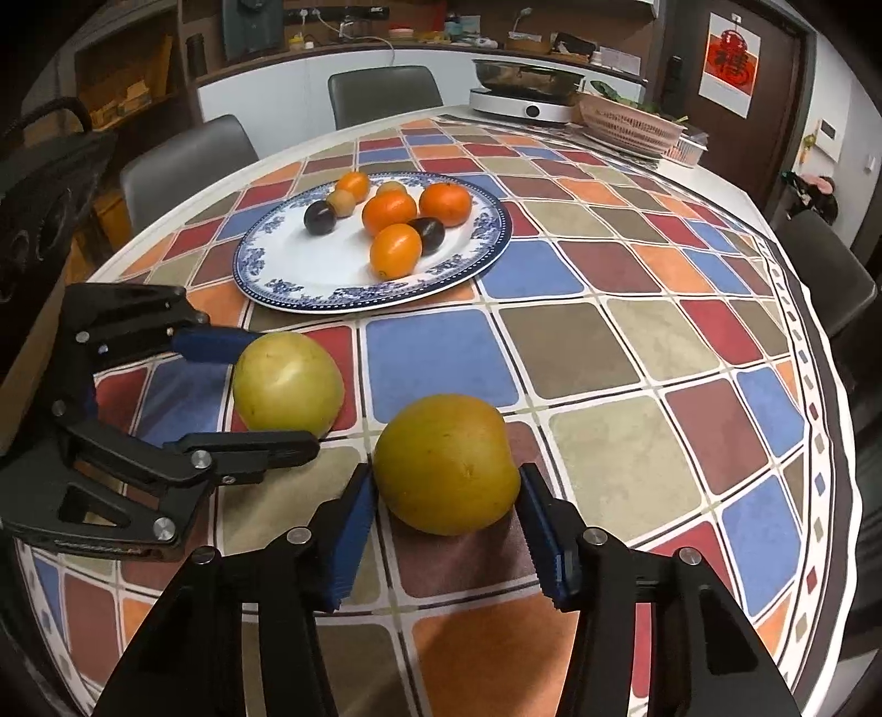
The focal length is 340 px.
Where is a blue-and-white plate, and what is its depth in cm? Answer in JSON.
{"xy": [283, 267], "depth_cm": 21.3}
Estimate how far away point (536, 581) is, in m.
0.11
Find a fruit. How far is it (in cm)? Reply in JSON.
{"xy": [445, 474], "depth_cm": 9.1}
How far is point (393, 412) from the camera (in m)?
0.15
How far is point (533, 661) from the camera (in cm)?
9.0
